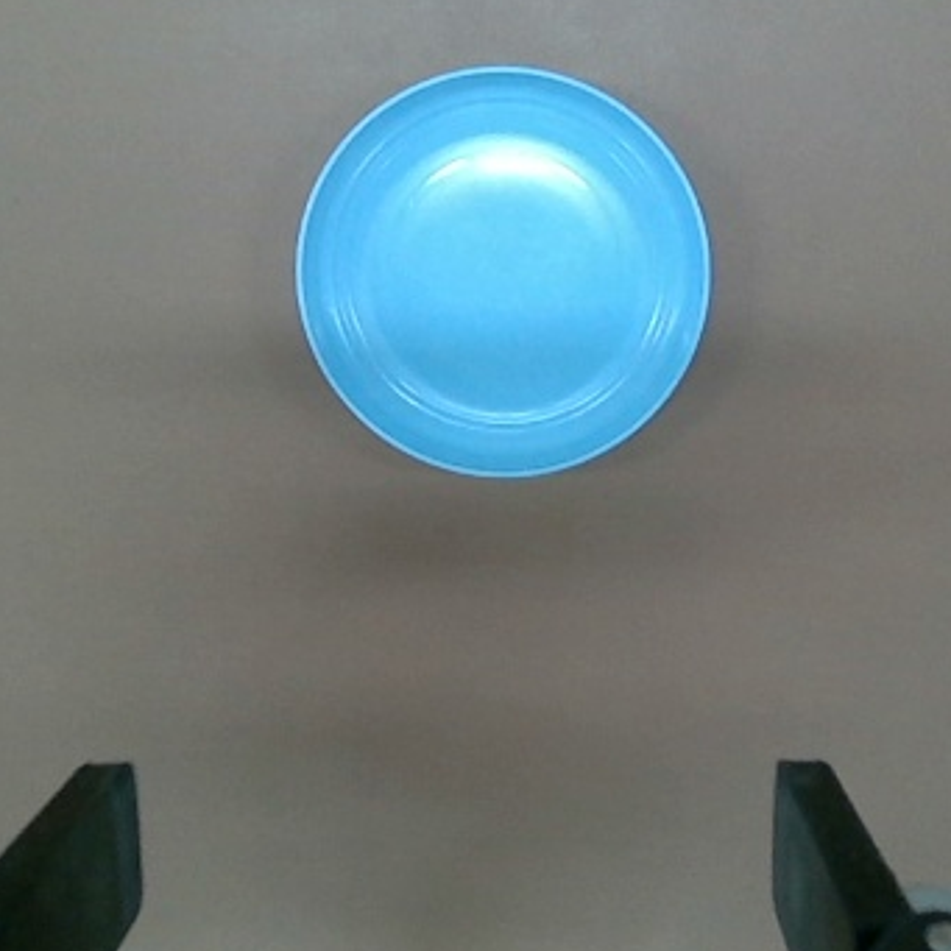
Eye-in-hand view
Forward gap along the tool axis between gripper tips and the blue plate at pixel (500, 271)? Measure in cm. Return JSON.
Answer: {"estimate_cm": 38.3}
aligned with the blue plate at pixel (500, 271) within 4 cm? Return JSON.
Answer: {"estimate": false}
